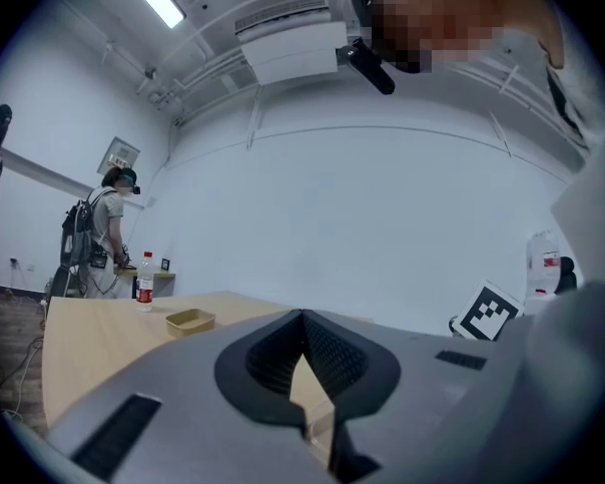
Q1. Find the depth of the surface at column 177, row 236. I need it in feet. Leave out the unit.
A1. 4.6

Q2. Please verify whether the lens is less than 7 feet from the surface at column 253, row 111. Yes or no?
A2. Yes

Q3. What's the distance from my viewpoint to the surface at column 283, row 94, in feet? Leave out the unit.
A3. 4.6

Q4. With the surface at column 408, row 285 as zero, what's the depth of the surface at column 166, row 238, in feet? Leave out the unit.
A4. 2.1

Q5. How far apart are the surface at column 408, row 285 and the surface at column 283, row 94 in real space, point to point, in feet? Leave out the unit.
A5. 7.7

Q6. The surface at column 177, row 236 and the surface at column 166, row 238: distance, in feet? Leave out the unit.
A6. 0.8

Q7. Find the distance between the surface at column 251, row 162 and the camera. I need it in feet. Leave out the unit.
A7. 4.1

